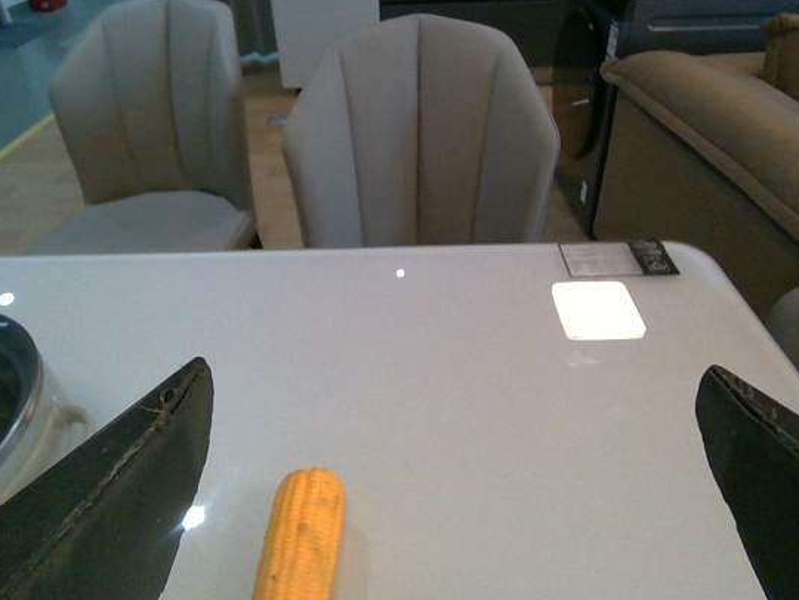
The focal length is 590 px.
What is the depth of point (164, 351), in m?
0.631
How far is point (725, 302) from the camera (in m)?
0.687
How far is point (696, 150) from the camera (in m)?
1.304
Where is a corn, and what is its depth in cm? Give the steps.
Pixel: (302, 534)
Edge pixels: (267, 529), (341, 543)
Apparent span = sqrt((341 - 267)**2 + (543 - 529)**2) = 75 px
True span ~ 5.0 cm
Distance = focal length * true span / apparent span = 590 * 5.0 / 75 = 39.3 cm
